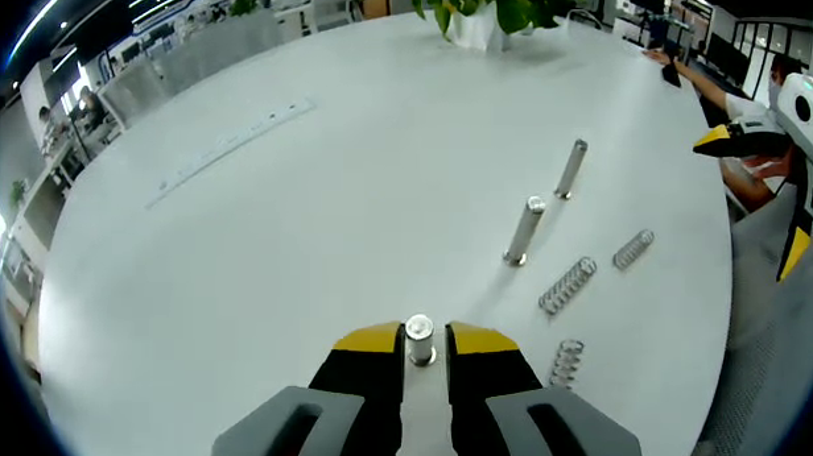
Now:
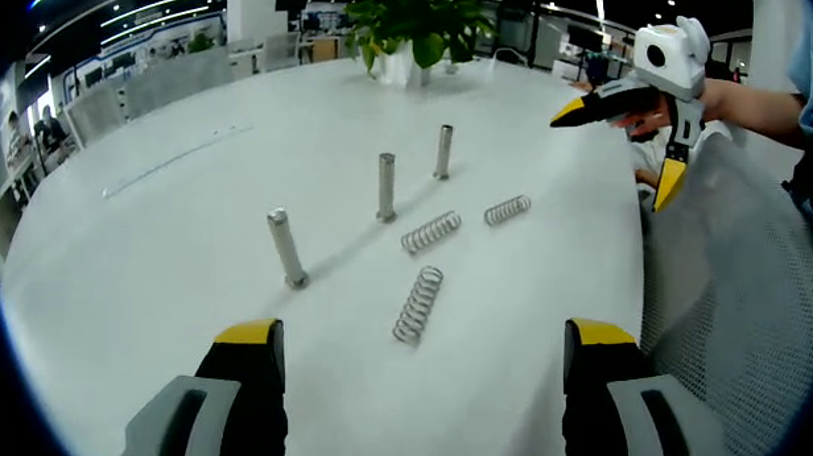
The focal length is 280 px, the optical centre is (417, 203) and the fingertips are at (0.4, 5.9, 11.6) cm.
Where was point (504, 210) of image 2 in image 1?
[633, 250]
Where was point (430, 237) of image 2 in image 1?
[568, 292]
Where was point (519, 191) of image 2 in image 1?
[642, 226]
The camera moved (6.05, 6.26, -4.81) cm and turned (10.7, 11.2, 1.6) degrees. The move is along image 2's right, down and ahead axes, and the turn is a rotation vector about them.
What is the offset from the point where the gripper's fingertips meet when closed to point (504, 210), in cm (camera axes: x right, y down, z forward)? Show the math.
Match in image 1: (633, 250)
Lens distortion: too large to triangulate
Depth by eye ~ 24.6 cm
Right of the camera ~ 7.9 cm
Down from the camera ~ 0.6 cm
Offset = (right, down, depth) - fingertips = (7.9, 0.6, 24.6) - (0.4, 5.9, 11.6) = (7.5, -5.3, 13.0) cm
Between the fingers? no
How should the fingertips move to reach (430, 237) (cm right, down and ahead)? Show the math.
Match in image 1: (568, 292)
Lens distortion: too large to triangulate
Depth by eye ~ 22.2 cm
Right of the camera = (x - centre x) * depth / focal length = (430 - 417) * 22.2 / 280 = 1.0 cm
Down from the camera = (y - centre y) * depth / focal length = (237 - 203) * 22.2 / 280 = 2.7 cm
Offset = (right, down, depth) - fingertips = (1.0, 2.7, 22.2) - (0.4, 5.9, 11.6) = (0.6, -3.2, 10.6) cm
Between the fingers? no
